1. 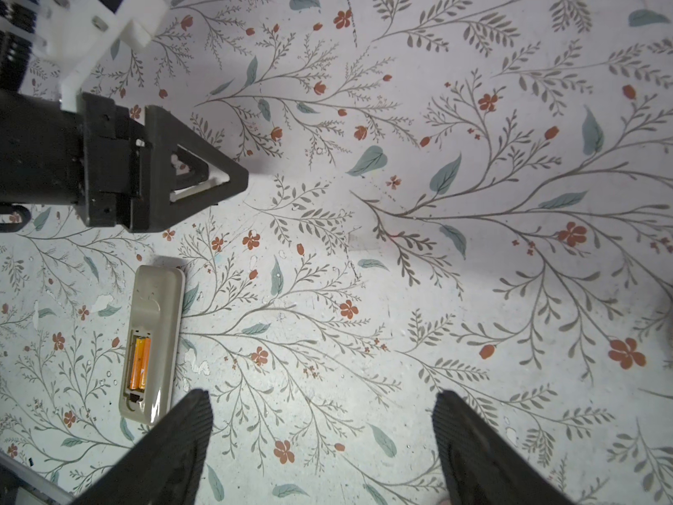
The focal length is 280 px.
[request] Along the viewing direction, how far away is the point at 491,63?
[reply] ~218 millimetres
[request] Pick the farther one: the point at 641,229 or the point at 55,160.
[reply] the point at 641,229
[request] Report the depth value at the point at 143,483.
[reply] ~60 millimetres
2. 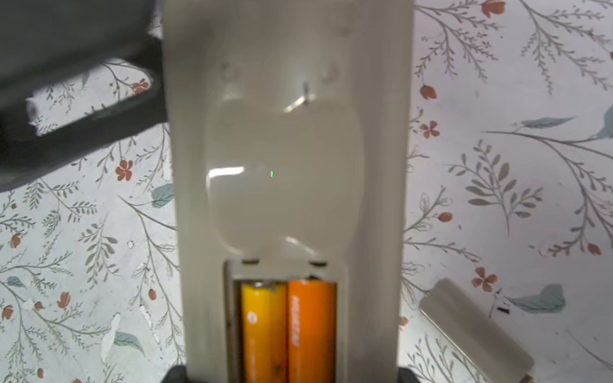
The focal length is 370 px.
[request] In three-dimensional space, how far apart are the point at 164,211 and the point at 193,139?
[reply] ~234 millimetres
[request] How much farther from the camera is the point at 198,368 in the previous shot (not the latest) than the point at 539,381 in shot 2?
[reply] 63 millimetres
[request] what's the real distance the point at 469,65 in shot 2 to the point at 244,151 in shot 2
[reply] ~235 millimetres
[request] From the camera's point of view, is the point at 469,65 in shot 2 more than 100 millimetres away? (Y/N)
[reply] Y
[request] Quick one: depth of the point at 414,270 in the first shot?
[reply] ~221 millimetres
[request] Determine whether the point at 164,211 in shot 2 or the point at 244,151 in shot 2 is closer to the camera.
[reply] the point at 244,151 in shot 2
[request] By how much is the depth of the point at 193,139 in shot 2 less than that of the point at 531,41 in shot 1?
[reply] 148 millimetres
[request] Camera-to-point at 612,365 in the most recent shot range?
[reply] ~189 millimetres
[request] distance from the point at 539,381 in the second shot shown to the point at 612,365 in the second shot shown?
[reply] ~34 millimetres
